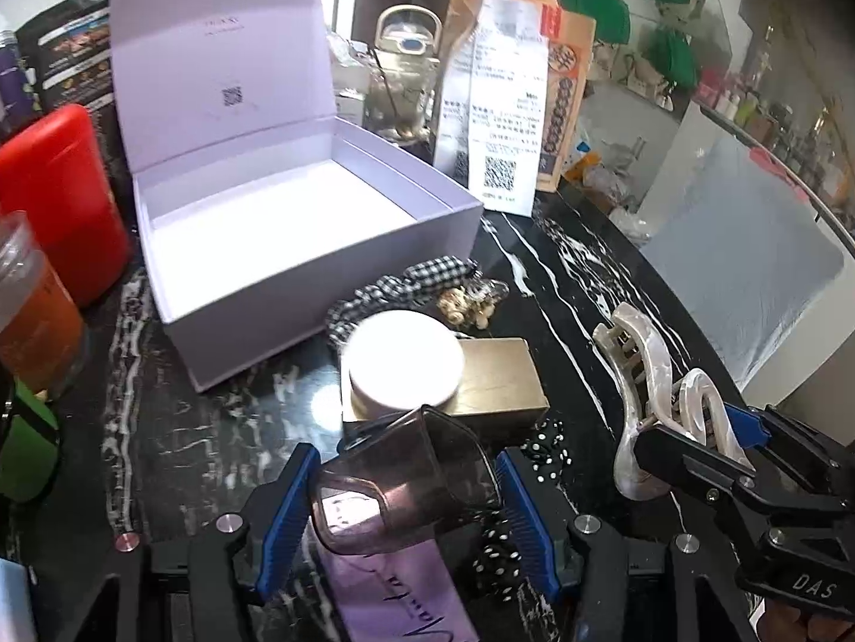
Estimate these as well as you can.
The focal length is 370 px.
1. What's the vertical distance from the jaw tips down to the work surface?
5.5cm
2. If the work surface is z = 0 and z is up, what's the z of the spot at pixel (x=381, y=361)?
6.0cm
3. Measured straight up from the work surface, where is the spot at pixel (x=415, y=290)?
3.6cm
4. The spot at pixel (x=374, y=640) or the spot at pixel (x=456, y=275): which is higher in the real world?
The spot at pixel (x=456, y=275)
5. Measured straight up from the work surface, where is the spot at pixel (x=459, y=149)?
5.1cm
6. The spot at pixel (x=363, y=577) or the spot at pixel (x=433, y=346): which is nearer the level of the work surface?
The spot at pixel (x=363, y=577)
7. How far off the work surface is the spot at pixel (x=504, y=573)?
2.8cm
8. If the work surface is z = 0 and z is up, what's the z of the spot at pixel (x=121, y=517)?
0.0cm
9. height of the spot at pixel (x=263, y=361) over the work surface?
0.0cm
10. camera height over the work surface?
18.1cm
